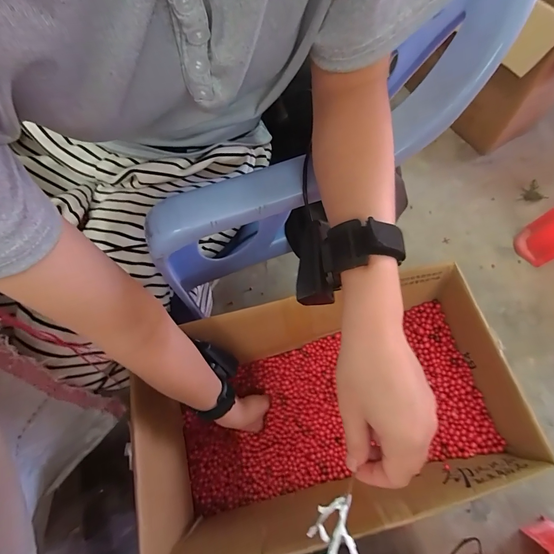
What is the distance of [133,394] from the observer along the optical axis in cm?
38.9

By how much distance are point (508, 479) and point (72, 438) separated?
0.504 m

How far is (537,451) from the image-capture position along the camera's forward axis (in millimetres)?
346

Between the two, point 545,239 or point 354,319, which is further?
point 545,239

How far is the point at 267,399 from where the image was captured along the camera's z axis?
493 millimetres

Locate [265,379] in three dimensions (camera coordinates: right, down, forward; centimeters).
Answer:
(-1.7, 16.3, 51.3)

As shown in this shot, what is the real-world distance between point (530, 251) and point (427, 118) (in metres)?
0.805

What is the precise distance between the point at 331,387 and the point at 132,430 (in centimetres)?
26.3

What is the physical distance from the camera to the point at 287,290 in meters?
0.898

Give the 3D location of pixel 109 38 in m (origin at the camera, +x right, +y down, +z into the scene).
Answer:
(-0.081, -0.116, 0.161)

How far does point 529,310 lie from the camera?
0.841 metres

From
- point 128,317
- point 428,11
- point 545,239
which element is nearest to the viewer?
point 428,11

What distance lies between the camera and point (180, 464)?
0.445 meters

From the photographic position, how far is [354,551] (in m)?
0.209

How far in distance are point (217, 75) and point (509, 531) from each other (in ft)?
3.119

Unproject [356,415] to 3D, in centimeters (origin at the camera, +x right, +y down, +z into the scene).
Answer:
(5.4, 9.3, 21.6)

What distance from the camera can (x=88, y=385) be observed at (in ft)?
1.268

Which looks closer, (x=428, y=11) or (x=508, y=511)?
(x=428, y=11)

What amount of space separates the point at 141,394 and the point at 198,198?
0.839ft

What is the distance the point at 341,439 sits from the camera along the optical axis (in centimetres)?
45.4

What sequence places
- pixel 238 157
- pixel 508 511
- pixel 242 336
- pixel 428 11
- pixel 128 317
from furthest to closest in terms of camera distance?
pixel 508 511 > pixel 242 336 > pixel 238 157 > pixel 128 317 > pixel 428 11

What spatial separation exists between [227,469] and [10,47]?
0.517 metres

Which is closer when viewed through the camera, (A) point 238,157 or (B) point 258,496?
(A) point 238,157
